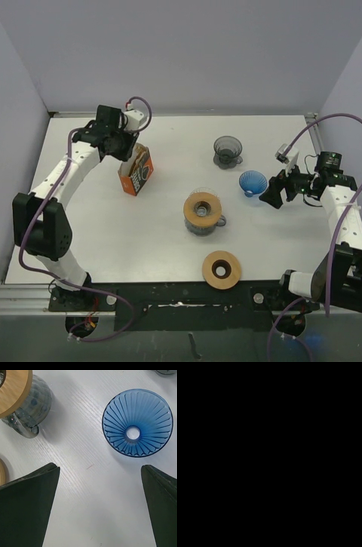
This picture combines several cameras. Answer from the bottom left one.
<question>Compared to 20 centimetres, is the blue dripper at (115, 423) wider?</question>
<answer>Nope</answer>
